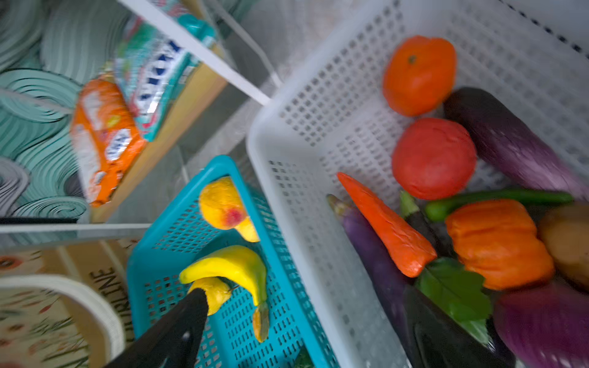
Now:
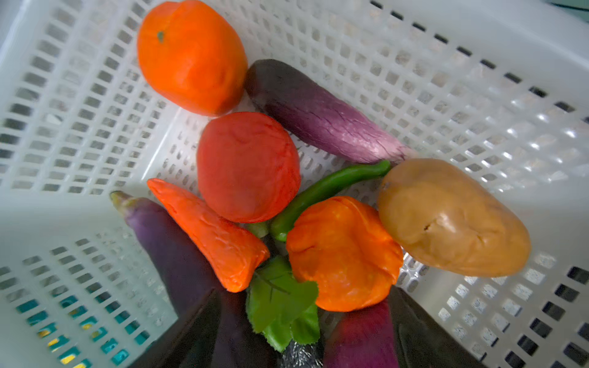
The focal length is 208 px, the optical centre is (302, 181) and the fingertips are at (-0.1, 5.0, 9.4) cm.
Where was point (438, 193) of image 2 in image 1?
out of view
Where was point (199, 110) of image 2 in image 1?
[403, 111]
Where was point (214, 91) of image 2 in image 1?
[428, 101]
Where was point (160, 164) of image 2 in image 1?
[344, 137]
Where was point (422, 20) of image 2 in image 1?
out of view
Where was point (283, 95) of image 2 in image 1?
[484, 117]
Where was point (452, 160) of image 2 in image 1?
out of view
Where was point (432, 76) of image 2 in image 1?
out of view
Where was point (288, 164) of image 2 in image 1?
[471, 168]
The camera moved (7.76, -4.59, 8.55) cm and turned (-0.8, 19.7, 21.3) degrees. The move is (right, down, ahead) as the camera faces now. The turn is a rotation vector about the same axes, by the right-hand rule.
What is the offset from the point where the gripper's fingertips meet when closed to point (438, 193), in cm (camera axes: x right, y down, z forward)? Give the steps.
Same point in image 1: out of view, so can't triangulate
Depth by eye ≈ 10.6 cm
Right of the camera = (x - centre x) · depth / focal length = (438 - 302) · 10.6 / 208 = 6.9 cm
Down from the camera = (y - centre y) · depth / focal length = (193 - 181) · 10.6 / 208 = 0.6 cm
Offset = (right, down, depth) - fingertips = (6.9, 0.6, 10.6) - (-0.1, 5.0, 9.4) = (7.0, -4.4, 1.2) cm
Would the fingertips close on that exact spot? no
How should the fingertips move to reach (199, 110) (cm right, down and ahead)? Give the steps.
Same point in image 1: (403, 111)
Lens distortion: small
With the camera's turn undone = (403, 111) rotated by (0.8, -19.7, -21.3) degrees = (297, 96)
Parallax in x = 297 - 199 = 98 px
Pixels from centre = 297 - 302 = -5 px
Depth = (focal length · move right - pixels from centre · move ahead) / parallax = (208 · 7.76 - (-5) · 8.55) / 98 = (1614.08 - (-42.75)) / 98 = 1656.83 / 98 = 16.9 cm
Right of the camera ≈ -8.3 cm
Down from the camera ≈ -5.4 cm
Offset = (right, down, depth) - fingertips = (-8.3, -5.4, 16.9) - (-0.1, 5.0, 9.4) = (-8.2, -10.4, 7.5) cm
Would the fingertips close on that exact spot? no
